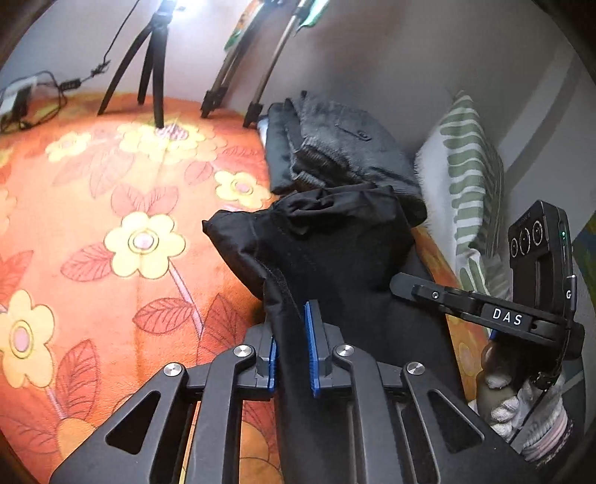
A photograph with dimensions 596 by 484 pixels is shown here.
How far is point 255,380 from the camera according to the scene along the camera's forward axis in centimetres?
6.6

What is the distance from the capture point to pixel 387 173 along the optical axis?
263 millimetres

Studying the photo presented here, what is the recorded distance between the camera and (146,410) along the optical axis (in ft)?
0.151

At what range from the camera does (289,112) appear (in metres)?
0.295

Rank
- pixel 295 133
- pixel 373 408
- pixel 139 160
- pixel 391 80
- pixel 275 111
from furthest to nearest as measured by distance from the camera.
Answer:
pixel 391 80 → pixel 275 111 → pixel 295 133 → pixel 139 160 → pixel 373 408

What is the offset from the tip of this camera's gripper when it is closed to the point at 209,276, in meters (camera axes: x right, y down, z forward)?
(-0.062, -0.014, 0.034)

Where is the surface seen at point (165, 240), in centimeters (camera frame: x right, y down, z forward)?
(-10.2, -0.7, 16.5)

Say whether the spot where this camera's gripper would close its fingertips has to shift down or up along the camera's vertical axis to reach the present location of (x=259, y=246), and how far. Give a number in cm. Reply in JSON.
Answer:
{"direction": "up", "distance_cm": 3.6}

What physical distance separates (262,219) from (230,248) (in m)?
0.027

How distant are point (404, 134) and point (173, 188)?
62.2cm

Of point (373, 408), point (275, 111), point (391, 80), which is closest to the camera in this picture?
point (373, 408)

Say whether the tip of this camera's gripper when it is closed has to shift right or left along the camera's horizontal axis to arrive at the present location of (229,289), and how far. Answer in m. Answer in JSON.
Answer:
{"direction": "left", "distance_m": 0.047}

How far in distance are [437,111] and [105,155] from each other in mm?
763

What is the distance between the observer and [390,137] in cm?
34.3

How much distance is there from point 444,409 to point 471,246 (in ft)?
1.806

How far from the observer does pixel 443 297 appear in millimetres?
117

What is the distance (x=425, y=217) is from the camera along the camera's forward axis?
0.925ft

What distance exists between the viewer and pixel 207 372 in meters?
0.067

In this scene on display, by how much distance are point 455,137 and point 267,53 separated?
0.510m

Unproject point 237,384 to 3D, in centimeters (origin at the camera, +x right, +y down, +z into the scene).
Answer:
(-1.8, 4.4, 6.3)

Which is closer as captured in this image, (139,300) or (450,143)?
(139,300)

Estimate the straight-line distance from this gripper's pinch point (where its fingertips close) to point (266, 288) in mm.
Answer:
24

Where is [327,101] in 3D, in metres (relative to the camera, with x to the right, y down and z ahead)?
(0.057, -0.244, 0.322)

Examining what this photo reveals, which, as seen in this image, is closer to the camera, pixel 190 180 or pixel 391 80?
pixel 190 180

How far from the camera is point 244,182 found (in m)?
0.260

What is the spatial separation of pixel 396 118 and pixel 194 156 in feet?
1.752

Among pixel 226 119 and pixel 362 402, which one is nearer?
pixel 362 402
